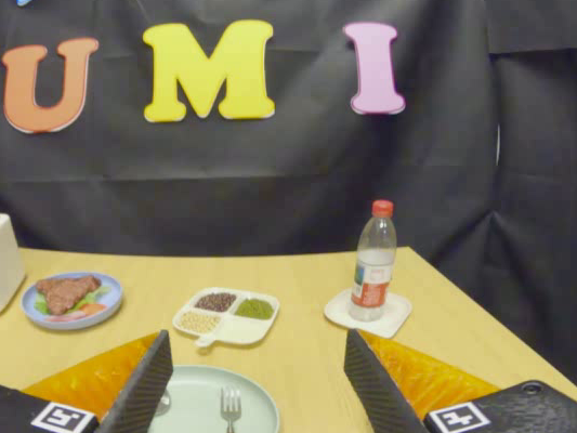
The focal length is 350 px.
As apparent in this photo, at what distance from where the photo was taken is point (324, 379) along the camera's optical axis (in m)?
0.41

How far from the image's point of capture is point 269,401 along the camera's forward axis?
340 millimetres

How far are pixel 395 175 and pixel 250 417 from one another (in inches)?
33.59

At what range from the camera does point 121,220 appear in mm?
874

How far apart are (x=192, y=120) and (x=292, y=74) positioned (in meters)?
0.31

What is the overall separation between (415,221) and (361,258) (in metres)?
0.56

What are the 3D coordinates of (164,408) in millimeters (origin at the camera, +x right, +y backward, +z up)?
(-139, -330, -265)

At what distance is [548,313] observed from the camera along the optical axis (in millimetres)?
764

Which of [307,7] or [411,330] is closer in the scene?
[411,330]

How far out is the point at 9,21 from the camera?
0.62m

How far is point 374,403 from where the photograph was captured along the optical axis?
0.345 feet

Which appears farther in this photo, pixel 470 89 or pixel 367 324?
pixel 470 89

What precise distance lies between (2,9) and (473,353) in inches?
59.59

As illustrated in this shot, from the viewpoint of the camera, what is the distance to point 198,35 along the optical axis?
79.3cm

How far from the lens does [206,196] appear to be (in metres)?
0.91

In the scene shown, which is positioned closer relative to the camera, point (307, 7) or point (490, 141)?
point (307, 7)

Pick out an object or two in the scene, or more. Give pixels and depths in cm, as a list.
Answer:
- food dish (73, 299): 50.8 cm
- plate (198, 422): 31.7 cm
- bottle (374, 262): 51.5 cm
- tray (226, 316): 54.6 cm

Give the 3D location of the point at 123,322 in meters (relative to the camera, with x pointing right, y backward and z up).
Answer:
(-0.270, -0.515, -0.211)
